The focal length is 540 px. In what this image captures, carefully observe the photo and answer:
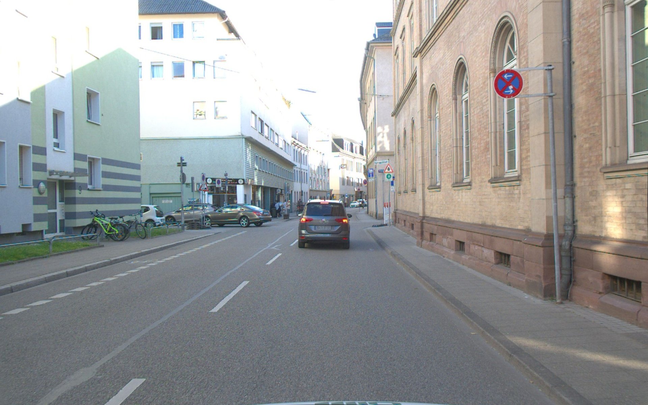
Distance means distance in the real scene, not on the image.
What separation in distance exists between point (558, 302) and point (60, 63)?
65.0 ft

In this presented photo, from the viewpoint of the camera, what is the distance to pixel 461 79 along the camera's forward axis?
13.4m

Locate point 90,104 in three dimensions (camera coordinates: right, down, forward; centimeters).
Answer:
(-1049, -399, 2395)

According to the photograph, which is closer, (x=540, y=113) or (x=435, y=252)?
(x=540, y=113)

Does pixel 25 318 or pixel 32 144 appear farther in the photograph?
pixel 32 144

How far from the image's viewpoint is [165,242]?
71.3ft

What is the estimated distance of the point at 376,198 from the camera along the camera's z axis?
1681 inches

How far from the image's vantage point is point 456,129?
13.5 meters

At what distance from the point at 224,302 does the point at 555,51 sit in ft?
20.1

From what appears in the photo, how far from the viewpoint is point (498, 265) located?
404 inches

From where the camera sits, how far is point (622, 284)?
696cm

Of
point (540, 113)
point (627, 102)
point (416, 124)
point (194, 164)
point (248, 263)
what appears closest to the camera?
point (627, 102)

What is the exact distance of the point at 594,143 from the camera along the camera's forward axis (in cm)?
751

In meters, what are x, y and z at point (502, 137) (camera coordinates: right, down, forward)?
(3.37, -1.14, 10.60)

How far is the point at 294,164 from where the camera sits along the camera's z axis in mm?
75154

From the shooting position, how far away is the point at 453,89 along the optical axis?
44.6 ft

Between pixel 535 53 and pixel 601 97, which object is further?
pixel 535 53

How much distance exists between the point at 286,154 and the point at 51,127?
5194 centimetres

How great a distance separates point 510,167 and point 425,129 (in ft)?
22.2

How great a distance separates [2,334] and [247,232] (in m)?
21.7

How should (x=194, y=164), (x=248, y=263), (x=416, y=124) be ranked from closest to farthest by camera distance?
(x=248, y=263) → (x=416, y=124) → (x=194, y=164)

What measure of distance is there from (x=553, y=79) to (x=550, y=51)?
0.59 meters

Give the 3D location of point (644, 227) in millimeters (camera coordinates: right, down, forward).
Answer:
(3702, 323, 6410)
